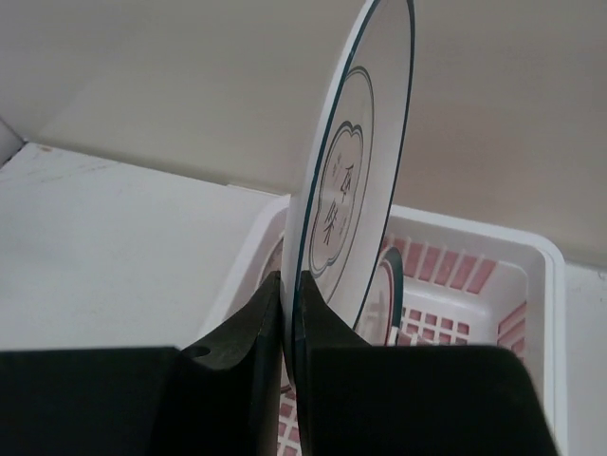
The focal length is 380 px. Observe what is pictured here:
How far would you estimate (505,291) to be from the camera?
0.42 meters

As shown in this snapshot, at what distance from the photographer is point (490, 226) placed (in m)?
0.39

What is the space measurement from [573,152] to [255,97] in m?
0.37

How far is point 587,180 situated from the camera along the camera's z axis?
41.7 centimetres

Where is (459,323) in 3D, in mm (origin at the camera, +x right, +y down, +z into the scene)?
(194, 116, 469)

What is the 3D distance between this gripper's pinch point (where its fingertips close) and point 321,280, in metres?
0.03

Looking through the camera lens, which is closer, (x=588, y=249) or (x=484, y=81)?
(x=484, y=81)

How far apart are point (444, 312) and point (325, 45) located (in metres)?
0.35

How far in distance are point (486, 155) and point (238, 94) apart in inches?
12.48

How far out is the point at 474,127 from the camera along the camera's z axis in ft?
1.35

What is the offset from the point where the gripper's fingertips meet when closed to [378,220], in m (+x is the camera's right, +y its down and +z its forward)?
(0.051, -0.025, 0.083)

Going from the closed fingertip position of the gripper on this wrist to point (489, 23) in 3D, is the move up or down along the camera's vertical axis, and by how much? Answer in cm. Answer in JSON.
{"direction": "up", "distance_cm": 19.9}

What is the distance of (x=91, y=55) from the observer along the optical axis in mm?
522

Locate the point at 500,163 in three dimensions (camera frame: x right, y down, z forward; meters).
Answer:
(0.230, -0.079, 0.439)

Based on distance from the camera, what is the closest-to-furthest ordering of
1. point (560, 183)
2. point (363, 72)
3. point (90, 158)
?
point (363, 72) < point (560, 183) < point (90, 158)

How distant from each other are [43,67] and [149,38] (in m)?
0.25

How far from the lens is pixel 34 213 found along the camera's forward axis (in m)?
0.67

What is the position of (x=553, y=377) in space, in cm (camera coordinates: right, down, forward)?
(20.3, 12.0, 30.4)

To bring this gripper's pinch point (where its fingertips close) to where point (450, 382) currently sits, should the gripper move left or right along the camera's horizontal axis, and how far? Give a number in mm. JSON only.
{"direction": "right", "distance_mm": 18}

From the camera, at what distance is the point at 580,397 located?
427mm

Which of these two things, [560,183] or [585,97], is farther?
[560,183]

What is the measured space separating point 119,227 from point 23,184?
259 millimetres

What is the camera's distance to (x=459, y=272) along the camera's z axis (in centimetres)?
44.3

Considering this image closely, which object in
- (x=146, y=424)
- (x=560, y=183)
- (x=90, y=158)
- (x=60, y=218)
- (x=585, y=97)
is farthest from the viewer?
(x=90, y=158)

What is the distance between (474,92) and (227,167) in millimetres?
396

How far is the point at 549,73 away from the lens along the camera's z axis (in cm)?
33.9

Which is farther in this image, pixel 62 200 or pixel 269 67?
pixel 62 200
